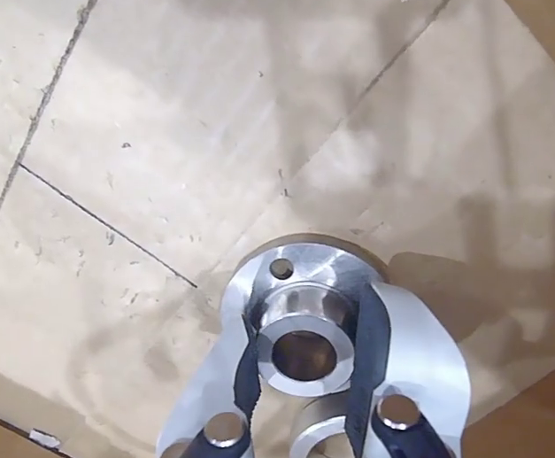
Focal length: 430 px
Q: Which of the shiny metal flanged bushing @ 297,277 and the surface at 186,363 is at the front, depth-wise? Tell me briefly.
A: That would be the shiny metal flanged bushing @ 297,277.
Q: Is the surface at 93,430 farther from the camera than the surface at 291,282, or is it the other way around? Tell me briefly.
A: Looks like the surface at 93,430.
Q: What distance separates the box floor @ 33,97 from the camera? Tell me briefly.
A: Roughly 4.9 in.
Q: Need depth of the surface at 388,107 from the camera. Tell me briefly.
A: I'd say 4.5 in.
